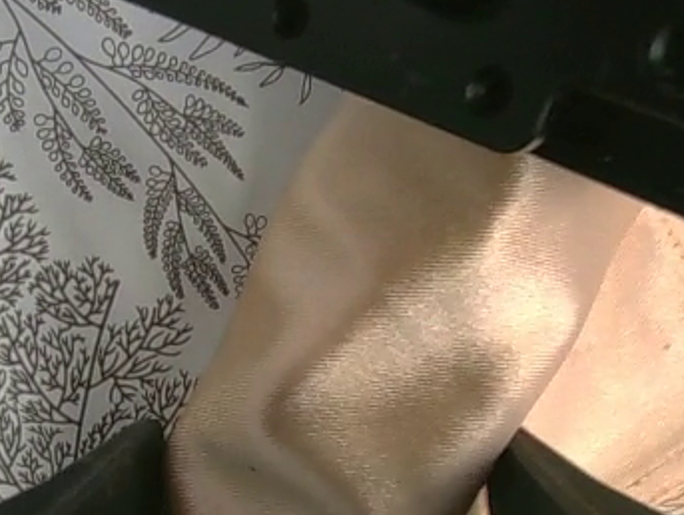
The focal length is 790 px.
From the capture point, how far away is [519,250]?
122mm

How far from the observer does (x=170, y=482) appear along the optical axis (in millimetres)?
134

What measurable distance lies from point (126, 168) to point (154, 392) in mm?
44

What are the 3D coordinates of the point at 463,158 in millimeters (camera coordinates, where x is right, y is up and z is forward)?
(18, 15, 122)

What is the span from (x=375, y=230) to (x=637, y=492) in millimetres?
96

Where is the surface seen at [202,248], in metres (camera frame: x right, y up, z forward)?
(-0.028, 0.002, 0.156)

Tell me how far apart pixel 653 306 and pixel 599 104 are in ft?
0.379

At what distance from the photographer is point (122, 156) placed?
15.3cm

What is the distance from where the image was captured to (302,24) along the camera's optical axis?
0.237 feet

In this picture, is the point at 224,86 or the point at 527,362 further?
the point at 224,86

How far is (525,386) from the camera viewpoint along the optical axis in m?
0.126

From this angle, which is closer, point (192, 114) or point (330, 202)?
point (330, 202)

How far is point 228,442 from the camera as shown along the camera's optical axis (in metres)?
0.127

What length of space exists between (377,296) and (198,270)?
47 millimetres

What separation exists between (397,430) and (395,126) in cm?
4.8

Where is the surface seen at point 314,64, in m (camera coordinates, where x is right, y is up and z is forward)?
(-0.003, 0.017, 0.073)

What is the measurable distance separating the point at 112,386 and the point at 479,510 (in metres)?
0.075

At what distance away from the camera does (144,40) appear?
0.153 metres

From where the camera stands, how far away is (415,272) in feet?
0.401

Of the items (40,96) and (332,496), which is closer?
(332,496)

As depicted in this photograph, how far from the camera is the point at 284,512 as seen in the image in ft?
0.408
